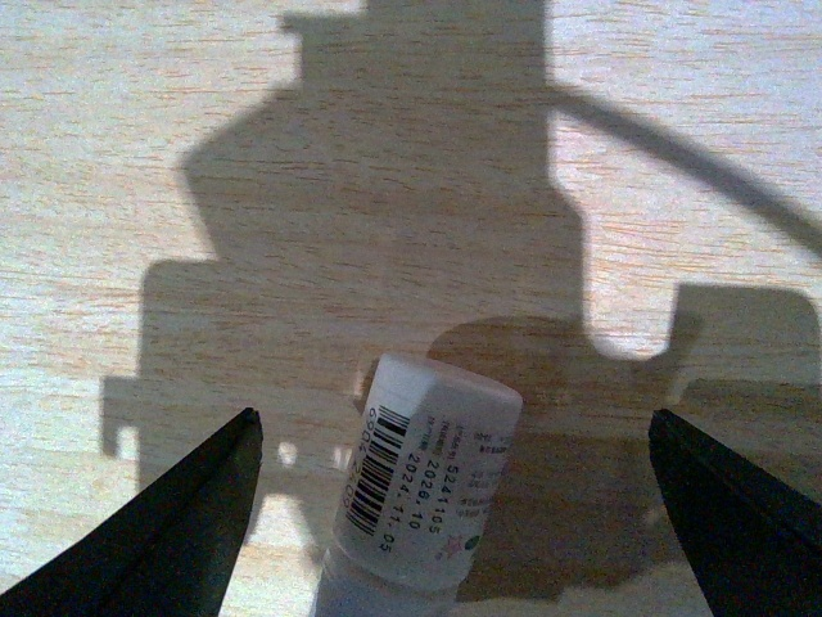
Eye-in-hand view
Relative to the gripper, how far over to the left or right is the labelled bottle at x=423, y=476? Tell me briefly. 6 mm to the left.
